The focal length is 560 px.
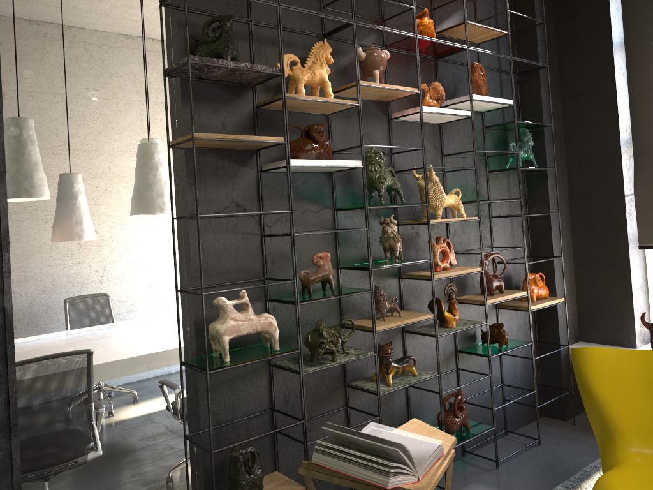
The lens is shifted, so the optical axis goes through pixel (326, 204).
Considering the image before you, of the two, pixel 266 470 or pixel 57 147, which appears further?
pixel 266 470

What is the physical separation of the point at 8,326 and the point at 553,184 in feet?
12.5

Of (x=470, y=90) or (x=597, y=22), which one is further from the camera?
(x=597, y=22)

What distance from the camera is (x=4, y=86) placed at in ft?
7.52

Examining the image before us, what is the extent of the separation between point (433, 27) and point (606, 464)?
8.75ft

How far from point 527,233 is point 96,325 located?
331cm

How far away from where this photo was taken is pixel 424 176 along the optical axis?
3.36 m

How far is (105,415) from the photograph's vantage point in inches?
96.8

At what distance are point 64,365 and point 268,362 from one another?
98 cm

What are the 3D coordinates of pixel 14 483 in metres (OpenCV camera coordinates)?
(-1.22, 1.09, 2.21)

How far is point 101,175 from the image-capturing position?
2511mm

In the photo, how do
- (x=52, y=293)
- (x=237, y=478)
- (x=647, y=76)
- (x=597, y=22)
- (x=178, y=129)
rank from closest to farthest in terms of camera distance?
1. (x=52, y=293)
2. (x=237, y=478)
3. (x=178, y=129)
4. (x=647, y=76)
5. (x=597, y=22)

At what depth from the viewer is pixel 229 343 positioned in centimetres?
278

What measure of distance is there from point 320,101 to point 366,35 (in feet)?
2.80

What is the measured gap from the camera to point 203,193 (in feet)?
9.01

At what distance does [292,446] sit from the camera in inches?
117

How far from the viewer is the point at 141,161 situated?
263cm

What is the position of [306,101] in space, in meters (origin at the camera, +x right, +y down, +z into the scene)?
(-0.10, -0.52, 2.88)

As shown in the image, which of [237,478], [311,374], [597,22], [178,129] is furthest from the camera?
[597,22]

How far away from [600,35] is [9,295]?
4291 millimetres

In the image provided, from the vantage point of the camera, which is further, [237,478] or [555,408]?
[555,408]

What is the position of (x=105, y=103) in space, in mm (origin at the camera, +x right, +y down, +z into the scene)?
(-996, -455, 2542)

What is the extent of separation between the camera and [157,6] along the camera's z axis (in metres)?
2.72
